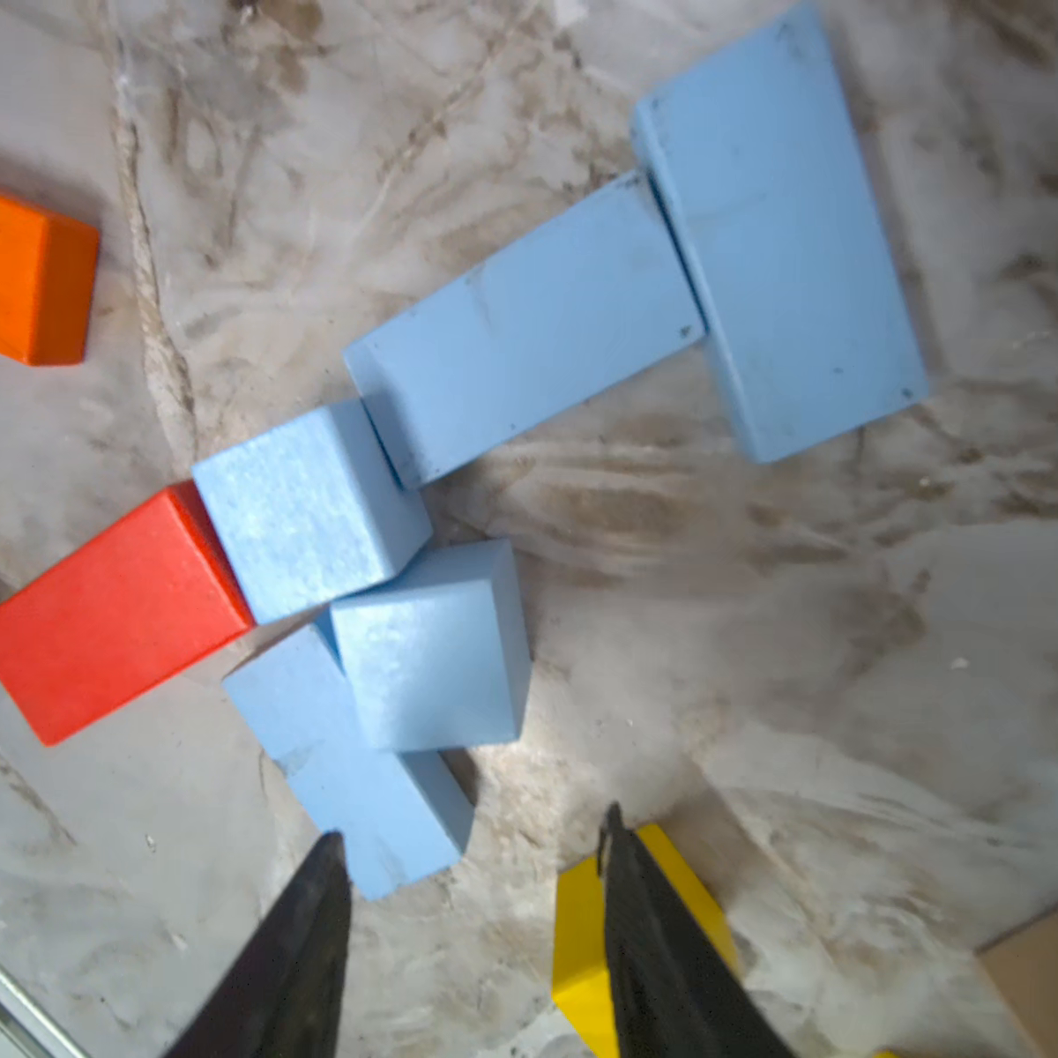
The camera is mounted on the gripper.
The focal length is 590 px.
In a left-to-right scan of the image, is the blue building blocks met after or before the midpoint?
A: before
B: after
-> A
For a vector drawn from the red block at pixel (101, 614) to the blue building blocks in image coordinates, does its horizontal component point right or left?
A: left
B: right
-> B
